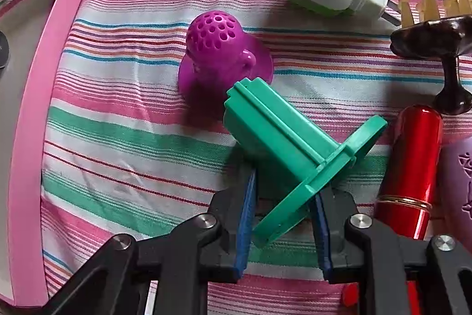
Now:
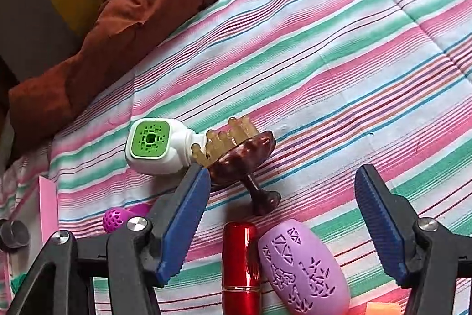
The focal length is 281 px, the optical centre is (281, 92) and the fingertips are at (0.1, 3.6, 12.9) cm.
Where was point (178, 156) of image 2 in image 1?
out of view
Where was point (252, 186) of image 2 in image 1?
[455, 73]
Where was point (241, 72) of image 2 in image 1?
out of view
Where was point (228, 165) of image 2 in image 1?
[450, 32]
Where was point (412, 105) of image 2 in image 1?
out of view
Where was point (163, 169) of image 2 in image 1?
out of view
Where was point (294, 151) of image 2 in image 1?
out of view
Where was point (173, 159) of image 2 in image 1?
out of view
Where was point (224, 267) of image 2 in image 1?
[398, 166]
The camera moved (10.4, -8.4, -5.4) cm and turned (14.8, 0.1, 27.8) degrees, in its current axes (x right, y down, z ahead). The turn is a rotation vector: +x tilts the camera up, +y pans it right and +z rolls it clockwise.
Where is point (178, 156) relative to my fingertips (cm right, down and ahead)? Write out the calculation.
Match in image 1: out of view, so can't triangulate
Estimated depth ≈ 21.4 cm
Right of the camera ≈ -8.4 cm
Down from the camera ≈ 5.2 cm
Offset = (right, down, depth) − fingertips = (-8.4, 5.2, 21.4) − (0.1, 3.6, 12.9) = (-8.5, 1.6, 8.5) cm
Between the fingers? no
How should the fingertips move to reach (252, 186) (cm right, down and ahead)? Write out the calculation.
Match in image 1: (455, 73)
Lens distortion: too large to triangulate
Estimated depth ≈ 18.4 cm
Right of the camera ≈ -2.0 cm
Down from the camera ≈ 6.4 cm
Offset = (right, down, depth) − fingertips = (-2.0, 6.4, 18.4) − (0.1, 3.6, 12.9) = (-2.1, 2.8, 5.5) cm
Between the fingers? no
